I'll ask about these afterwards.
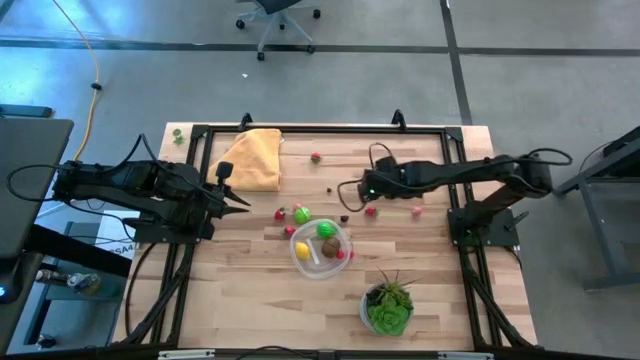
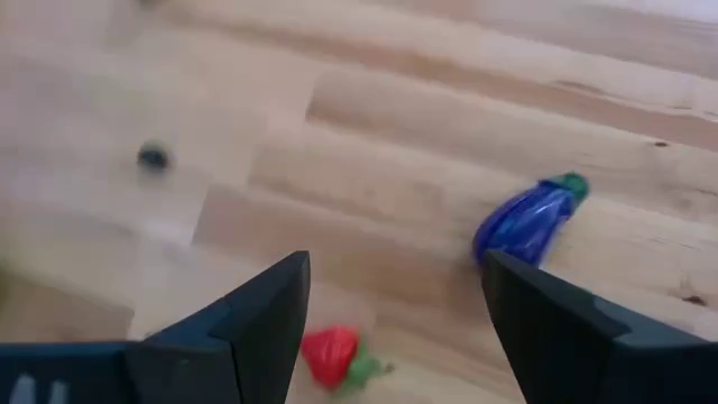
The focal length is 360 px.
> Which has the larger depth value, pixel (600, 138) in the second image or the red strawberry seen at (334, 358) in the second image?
pixel (600, 138) in the second image
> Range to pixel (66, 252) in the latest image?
roughly 220 mm
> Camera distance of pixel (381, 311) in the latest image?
roughly 207 mm
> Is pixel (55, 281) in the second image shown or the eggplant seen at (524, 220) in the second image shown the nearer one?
the eggplant seen at (524, 220) in the second image shown
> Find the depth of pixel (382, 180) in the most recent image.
roughly 218 mm
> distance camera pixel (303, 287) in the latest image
roughly 96 mm
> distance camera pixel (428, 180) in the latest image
roughly 217 mm
